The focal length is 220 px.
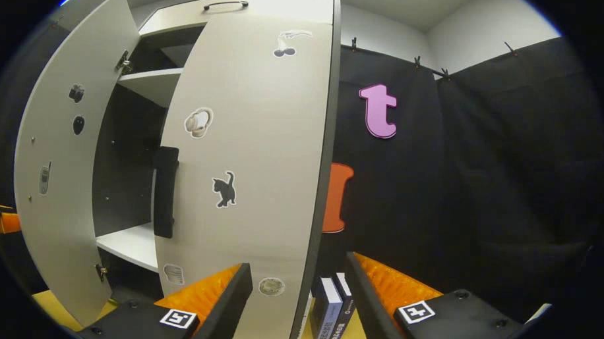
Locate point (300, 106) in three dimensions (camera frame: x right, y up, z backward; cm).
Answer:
(-0.2, 11.0, -31.4)

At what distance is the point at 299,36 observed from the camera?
0.330m

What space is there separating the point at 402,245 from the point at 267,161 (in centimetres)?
78.8

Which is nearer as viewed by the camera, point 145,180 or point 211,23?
point 211,23

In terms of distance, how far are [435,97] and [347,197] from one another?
2.462 ft

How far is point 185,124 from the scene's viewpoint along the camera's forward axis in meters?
0.279

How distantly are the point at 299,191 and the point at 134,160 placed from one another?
480 mm

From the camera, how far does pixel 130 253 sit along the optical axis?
1.001ft

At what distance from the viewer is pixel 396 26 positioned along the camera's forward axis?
1198 mm

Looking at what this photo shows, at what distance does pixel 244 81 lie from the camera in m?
0.304

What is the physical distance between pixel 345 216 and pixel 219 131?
0.660m

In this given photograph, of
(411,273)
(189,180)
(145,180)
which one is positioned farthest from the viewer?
(411,273)

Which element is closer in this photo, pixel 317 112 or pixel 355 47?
pixel 317 112

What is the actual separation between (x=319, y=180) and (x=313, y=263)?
0.152m

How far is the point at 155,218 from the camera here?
21.9 cm

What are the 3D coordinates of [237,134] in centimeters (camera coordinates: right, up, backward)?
(-9.4, 5.8, -29.2)

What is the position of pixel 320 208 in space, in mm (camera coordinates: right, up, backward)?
(29, -68, -312)

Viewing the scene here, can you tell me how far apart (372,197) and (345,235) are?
20.4 cm

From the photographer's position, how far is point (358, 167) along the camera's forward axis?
2.739ft

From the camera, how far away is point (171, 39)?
37.0 cm

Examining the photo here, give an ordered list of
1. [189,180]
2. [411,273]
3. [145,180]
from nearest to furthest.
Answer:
1. [189,180]
2. [145,180]
3. [411,273]

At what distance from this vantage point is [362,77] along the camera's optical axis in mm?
901
